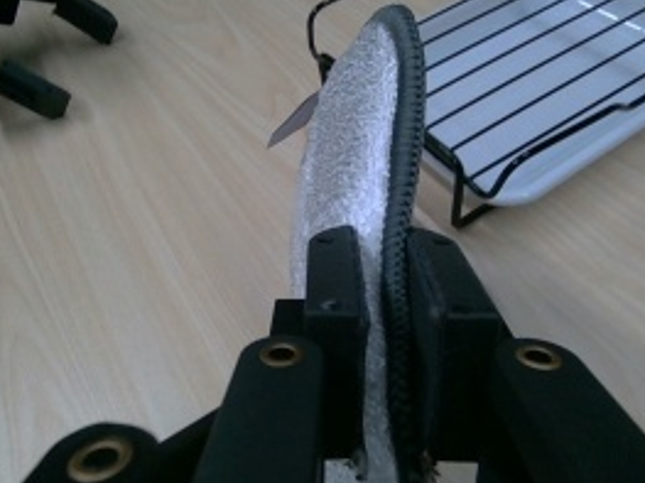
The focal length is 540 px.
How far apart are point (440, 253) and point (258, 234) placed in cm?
17.9

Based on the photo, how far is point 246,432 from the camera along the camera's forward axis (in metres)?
0.057

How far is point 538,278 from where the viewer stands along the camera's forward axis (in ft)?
0.749

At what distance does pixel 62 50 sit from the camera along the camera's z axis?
0.393m

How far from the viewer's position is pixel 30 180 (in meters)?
0.311

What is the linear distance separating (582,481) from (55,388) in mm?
230

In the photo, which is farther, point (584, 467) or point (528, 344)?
point (528, 344)

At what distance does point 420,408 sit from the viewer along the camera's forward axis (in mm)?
82

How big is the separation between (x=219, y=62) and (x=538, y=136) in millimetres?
209

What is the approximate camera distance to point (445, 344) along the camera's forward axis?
73 mm

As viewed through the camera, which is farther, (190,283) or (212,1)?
(212,1)

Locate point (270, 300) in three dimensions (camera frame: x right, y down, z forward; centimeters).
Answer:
(-2.3, 2.6, 24.0)

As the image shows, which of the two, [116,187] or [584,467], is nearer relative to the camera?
[584,467]

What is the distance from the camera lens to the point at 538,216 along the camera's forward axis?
24.6 centimetres

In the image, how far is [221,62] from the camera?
1.161 feet

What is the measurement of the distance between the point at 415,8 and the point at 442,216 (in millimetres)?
187

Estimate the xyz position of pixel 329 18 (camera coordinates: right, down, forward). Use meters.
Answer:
(0.005, -0.156, 0.369)

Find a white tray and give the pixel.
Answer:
(594, 96)
